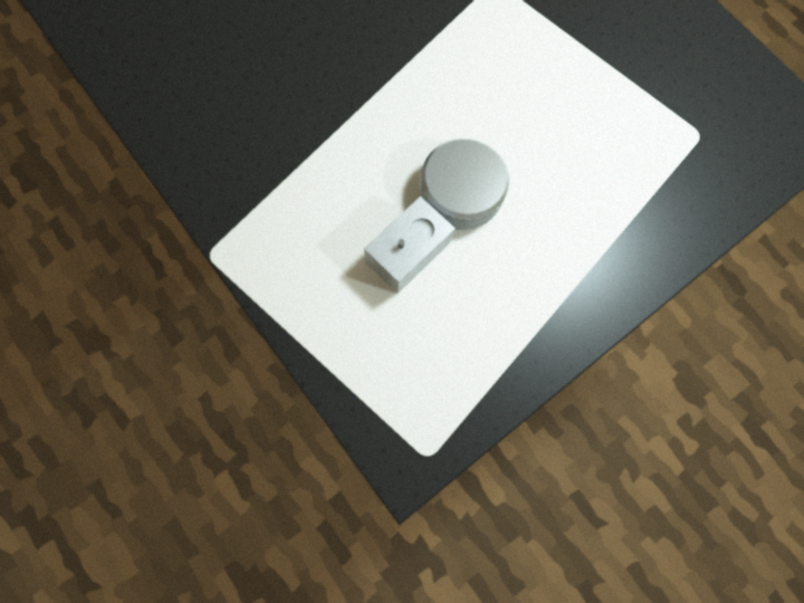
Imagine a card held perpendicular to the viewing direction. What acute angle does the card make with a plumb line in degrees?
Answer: roughly 76°
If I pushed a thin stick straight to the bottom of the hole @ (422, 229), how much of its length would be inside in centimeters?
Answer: roughly 0.5cm
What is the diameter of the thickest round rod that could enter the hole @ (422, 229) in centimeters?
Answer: roughly 2.2cm
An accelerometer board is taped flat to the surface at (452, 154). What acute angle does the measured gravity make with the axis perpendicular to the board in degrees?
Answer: roughly 0°
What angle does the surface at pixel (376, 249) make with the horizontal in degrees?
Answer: roughly 1°
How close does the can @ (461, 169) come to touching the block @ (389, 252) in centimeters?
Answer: roughly 0.5cm
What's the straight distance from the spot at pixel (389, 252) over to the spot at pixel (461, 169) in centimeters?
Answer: roughly 11.0cm
